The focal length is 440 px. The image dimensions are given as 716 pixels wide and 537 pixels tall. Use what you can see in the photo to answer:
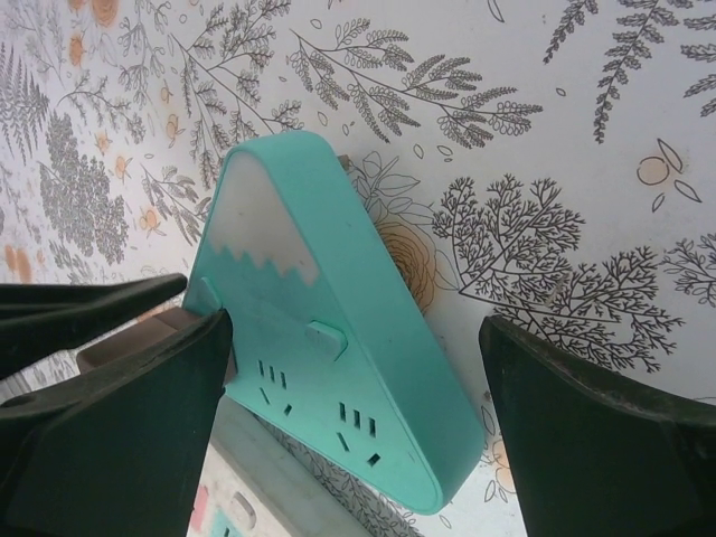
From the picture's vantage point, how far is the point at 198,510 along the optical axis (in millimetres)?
234

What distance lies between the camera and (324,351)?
0.146 metres

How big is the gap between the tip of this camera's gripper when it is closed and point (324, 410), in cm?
3.5

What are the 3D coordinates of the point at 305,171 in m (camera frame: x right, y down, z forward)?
(-0.017, -0.030, 0.141)

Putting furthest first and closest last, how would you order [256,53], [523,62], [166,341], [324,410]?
1. [256,53]
2. [324,410]
3. [523,62]
4. [166,341]

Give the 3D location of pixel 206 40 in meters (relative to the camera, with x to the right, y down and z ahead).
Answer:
(-0.077, -0.113, 0.219)

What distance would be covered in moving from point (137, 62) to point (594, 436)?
29.6 centimetres

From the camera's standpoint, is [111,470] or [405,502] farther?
[405,502]

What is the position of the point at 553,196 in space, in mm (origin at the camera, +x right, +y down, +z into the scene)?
(58, -21, 133)

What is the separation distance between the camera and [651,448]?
6.2cm

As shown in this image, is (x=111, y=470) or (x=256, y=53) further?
(x=256, y=53)

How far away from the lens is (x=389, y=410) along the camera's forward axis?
0.445ft

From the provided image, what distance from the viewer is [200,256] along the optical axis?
0.175m

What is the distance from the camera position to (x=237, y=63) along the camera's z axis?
0.681ft

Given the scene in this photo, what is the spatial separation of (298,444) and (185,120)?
0.183m

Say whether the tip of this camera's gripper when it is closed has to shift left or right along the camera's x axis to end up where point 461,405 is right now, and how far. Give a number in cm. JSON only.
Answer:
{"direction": "right", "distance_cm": 3.6}

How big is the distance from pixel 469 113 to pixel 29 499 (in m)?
0.144

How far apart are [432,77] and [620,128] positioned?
0.203 ft

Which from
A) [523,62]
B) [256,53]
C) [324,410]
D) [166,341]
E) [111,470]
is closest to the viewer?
[111,470]

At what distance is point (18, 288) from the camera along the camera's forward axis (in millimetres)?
162

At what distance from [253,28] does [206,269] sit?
11.2 cm

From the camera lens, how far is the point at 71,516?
0.233 ft

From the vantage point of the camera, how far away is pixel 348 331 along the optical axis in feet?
0.448

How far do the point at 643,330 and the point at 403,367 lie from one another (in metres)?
0.070

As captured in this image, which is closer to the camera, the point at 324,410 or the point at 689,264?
the point at 689,264

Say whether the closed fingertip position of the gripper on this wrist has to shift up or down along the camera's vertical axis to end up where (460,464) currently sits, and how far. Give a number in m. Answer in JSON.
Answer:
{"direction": "down", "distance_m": 0.045}

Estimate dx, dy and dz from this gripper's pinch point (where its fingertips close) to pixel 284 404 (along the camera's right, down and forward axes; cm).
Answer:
(-2.8, 3.5, 2.4)
